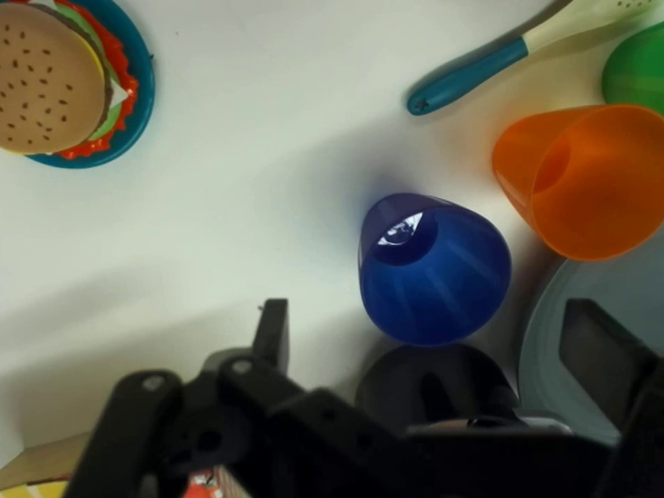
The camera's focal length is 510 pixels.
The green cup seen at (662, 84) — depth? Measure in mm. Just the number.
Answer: 246
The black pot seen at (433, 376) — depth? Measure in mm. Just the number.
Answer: 317
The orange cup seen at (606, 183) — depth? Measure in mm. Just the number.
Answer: 297
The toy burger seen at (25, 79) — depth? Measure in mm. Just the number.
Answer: 209
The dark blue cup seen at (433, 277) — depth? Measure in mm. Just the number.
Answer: 318
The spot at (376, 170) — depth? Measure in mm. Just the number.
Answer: 316
